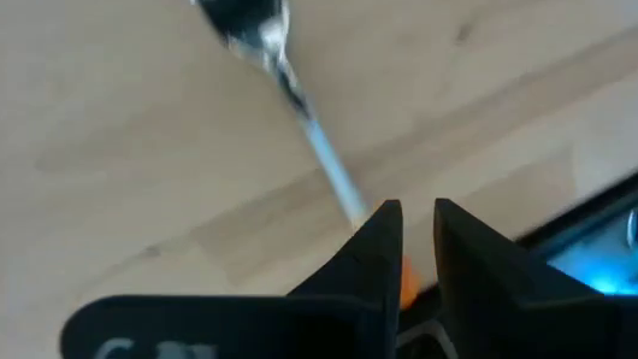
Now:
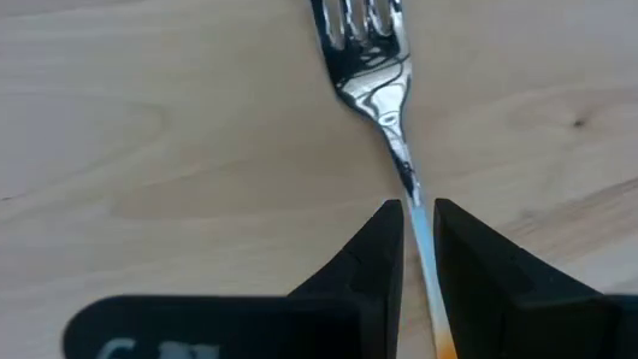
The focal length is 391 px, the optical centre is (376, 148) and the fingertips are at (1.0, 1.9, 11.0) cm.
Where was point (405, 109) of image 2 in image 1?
[288, 40]
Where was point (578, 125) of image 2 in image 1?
[461, 35]
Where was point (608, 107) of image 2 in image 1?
[490, 16]
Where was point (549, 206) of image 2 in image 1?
[441, 114]
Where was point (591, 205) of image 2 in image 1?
[481, 107]
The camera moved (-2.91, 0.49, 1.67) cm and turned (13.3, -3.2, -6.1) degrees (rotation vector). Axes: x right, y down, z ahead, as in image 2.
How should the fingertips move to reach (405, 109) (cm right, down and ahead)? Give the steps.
Match in image 1: (288, 40)
Lens distortion: small
With the camera's turn undone = (288, 40) rotated by (-13.3, 3.2, 6.1) degrees = (320, 127)
Disparity in x = 320 - 405 = -85 px
Pixels from centre = 320 - 376 = -56 px
Depth = (focal length × move right - pixels from centre × move ahead) / disparity = (391 × (-2.91) - (-56) × 1.67) / (-85) = (-1137.81 - (-93.52)) / (-85) = -1044.29 / (-85) = 12.3 cm
Right of the camera = (x - centre x) × depth / focal length = (405 - 376) × 12.3 / 391 = 0.9 cm
Down from the camera = (y - centre y) × depth / focal length = (109 - 148) × 12.3 / 391 = -1.2 cm
Offset = (right, down, depth) - fingertips = (0.9, -1.2, 12.3) - (1.0, 1.9, 11.0) = (-0.1, -3.1, 1.3) cm
Is that point where the fingertips would close? no
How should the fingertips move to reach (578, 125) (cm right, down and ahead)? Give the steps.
Match in image 1: (461, 35)
Lens distortion: small
With the camera's turn undone = (461, 35) rotated by (-13.3, 3.2, 6.1) degrees = (487, 138)
Disparity in x = 487 - 578 = -91 px
Pixels from centre = 487 - 376 = 111 px
Depth = (focal length × move right - pixels from centre × move ahead) / disparity = (391 × (-2.91) - 111 × 1.67) / (-91) = (-1137.81 - 185.37) / (-91) = -1323.18 / (-91) = 14.5 cm
Right of the camera = (x - centre x) × depth / focal length = (578 - 376) × 14.5 / 391 = 7.5 cm
Down from the camera = (y - centre y) × depth / focal length = (125 - 148) × 14.5 / 391 = -0.9 cm
Offset = (right, down, depth) - fingertips = (7.5, -0.9, 14.5) - (1.0, 1.9, 11.0) = (6.5, -2.8, 3.5) cm
Is that point where the fingertips would close? no
